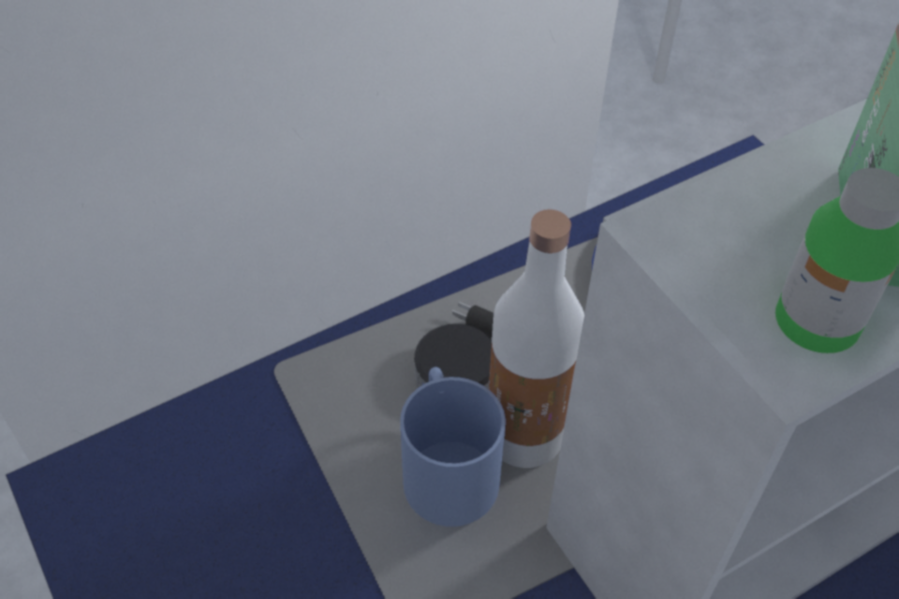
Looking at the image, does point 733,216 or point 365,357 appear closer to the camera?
point 733,216

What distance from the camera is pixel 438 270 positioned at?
167.5cm

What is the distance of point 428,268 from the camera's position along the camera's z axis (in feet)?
5.43

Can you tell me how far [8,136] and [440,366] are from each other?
511mm

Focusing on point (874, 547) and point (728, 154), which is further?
point (728, 154)

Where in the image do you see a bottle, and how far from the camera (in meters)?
(843, 264), 0.530 meters

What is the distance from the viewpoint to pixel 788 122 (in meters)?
2.34

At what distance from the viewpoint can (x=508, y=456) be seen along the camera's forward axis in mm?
994

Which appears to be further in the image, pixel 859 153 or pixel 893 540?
pixel 893 540

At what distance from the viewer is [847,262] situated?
52.9 centimetres

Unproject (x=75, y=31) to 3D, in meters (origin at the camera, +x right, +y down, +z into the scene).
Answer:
(-0.374, -0.268, 1.049)

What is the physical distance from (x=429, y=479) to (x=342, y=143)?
1.943ft

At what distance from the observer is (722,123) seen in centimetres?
233.2

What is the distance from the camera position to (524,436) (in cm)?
95.8

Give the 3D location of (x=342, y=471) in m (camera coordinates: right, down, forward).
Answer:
(-0.102, 0.163, 0.998)

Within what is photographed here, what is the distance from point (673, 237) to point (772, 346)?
93 mm

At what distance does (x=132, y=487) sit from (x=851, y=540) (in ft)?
2.18

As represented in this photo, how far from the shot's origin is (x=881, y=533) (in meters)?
0.95
